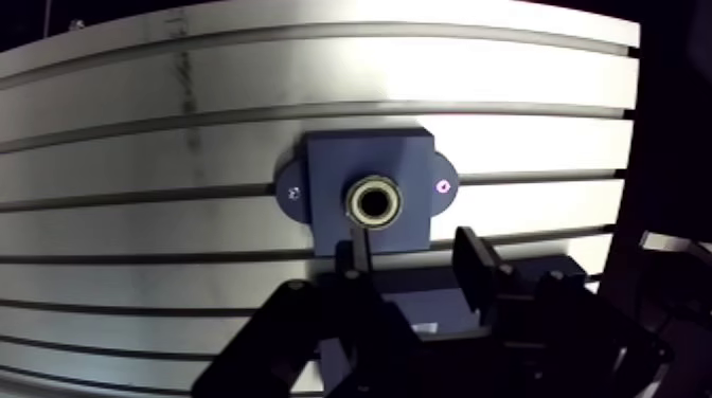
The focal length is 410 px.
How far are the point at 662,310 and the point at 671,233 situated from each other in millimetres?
516

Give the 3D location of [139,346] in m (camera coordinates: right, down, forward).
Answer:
(-0.178, 0.127, 0.312)

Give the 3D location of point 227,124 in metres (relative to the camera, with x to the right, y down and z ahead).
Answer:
(-0.072, -0.050, 0.247)

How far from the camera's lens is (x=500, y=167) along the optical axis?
26.8 centimetres

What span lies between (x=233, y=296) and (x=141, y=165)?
0.390 feet

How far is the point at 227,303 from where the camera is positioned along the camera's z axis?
0.297 meters

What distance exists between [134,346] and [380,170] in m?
0.265

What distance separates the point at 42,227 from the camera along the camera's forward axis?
26.5 cm

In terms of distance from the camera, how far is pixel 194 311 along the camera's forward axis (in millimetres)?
304

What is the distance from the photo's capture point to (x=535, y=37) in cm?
24.2

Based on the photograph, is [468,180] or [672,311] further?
[672,311]

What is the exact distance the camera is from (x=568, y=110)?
0.261 meters

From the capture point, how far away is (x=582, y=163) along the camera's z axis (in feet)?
0.884

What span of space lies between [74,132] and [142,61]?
0.262 ft

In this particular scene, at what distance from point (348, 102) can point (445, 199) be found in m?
0.090

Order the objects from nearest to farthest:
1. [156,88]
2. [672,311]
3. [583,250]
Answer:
[156,88] < [583,250] < [672,311]

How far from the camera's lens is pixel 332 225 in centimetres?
25.0

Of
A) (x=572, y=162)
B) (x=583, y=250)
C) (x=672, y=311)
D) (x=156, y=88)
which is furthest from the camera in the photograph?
(x=672, y=311)

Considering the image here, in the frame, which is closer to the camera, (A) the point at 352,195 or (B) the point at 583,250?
(A) the point at 352,195

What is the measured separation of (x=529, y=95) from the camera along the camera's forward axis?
249 millimetres

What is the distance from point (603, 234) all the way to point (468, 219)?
13.6 cm

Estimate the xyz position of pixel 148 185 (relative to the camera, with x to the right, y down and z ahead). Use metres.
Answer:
(-0.132, -0.012, 0.258)
